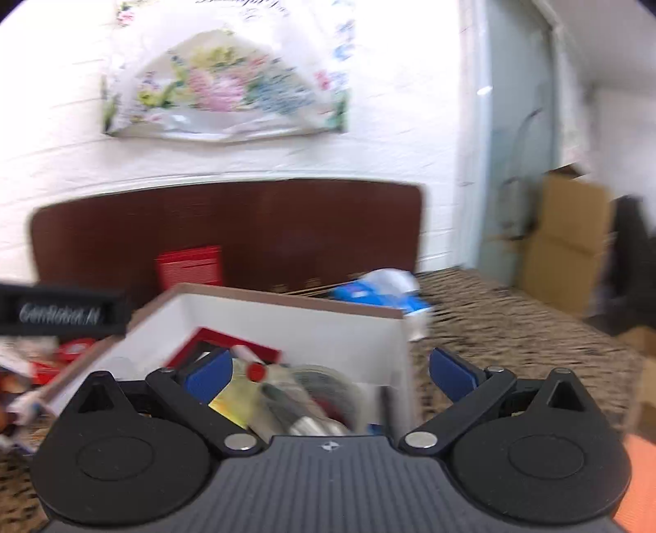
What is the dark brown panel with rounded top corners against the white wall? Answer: It looks like a wooden headboard.
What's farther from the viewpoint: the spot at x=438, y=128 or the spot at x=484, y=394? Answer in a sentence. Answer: Of the spot at x=438, y=128 and the spot at x=484, y=394, the more distant from the viewpoint is the spot at x=438, y=128.
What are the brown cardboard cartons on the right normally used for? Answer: They are normally used for packing, storing or moving things.
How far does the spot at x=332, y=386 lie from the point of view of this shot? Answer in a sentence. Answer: The image puts the spot at x=332, y=386 at a depth of 22.5 cm.
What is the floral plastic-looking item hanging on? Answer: It is hanging on the white painted brick wall.
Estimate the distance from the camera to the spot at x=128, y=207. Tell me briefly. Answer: The spot at x=128, y=207 is at a depth of 37.2 cm.
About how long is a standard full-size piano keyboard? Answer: About 1.2 metres
